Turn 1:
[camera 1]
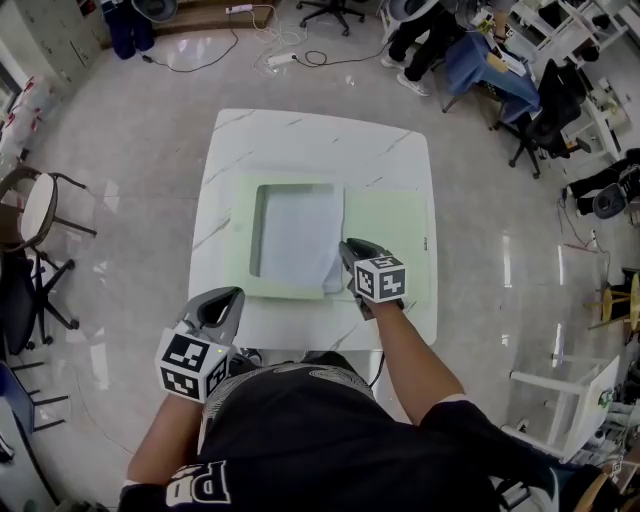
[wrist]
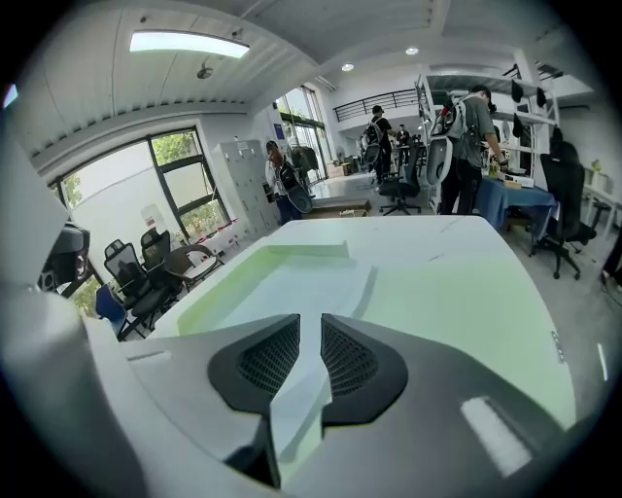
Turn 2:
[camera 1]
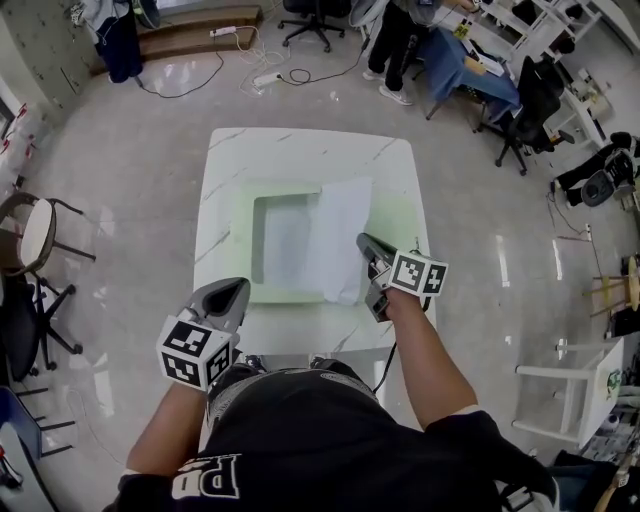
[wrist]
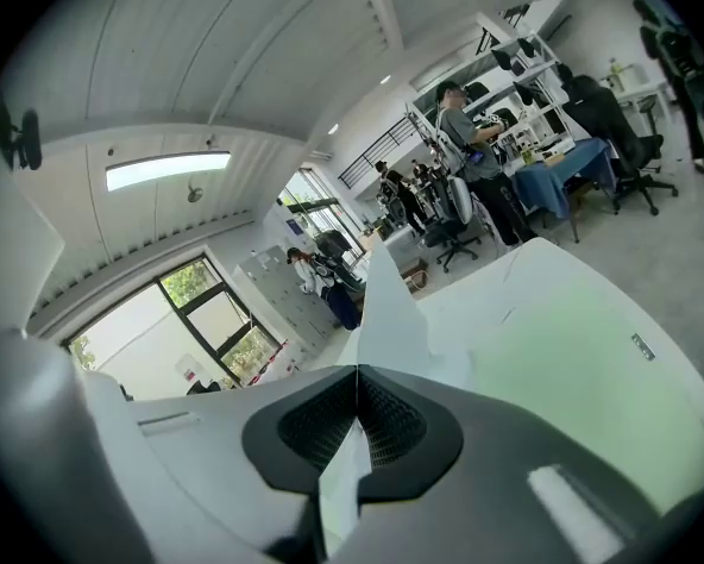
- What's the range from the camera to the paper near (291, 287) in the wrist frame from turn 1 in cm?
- 26 centimetres.
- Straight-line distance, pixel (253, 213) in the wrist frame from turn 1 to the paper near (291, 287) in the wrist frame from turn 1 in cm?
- 268 centimetres.
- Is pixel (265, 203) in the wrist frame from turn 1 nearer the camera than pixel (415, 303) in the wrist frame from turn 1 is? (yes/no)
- No.
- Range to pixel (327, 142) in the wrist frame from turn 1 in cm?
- 526 centimetres.
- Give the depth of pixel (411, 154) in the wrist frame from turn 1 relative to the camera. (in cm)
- 155 centimetres.
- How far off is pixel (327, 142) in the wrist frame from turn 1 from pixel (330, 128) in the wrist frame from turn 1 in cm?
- 58 centimetres.
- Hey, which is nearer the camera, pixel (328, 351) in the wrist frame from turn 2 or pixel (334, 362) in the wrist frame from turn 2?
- Pixel (334, 362) in the wrist frame from turn 2.
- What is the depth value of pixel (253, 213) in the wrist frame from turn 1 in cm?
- 263 centimetres.
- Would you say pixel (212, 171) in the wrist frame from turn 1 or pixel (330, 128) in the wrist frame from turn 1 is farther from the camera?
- Pixel (330, 128) in the wrist frame from turn 1.
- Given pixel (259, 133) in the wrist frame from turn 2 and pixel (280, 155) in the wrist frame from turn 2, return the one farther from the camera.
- Pixel (280, 155) in the wrist frame from turn 2.
